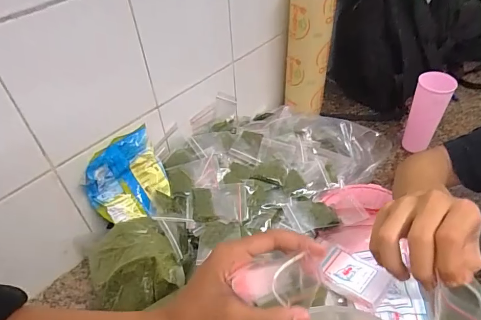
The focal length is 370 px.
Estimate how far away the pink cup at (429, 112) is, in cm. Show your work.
Edge pixels: (443, 72), (405, 150)
Actual size ≈ 18.8 cm
Apparent size = √((443 - 405)² + (150 - 72)²) = 87 px
Distance = focal length × actual size / apparent size = 370 × 18.8 / 87 = 80.0 cm
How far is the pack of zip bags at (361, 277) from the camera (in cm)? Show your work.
Edge pixels: (321, 263), (386, 292)
Actual size ≈ 12.1 cm
Apparent size = √((386 - 321)² + (292 - 263)²) = 71 px
Distance = focal length × actual size / apparent size = 370 × 12.1 / 71 = 63.1 cm
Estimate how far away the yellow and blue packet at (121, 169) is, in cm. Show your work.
Edge pixels: (117, 137), (152, 215)
Actual size ≈ 14.7 cm
Apparent size = √((152 - 117)² + (215 - 137)²) = 85 px
Distance = focal length × actual size / apparent size = 370 × 14.7 / 85 = 64.0 cm
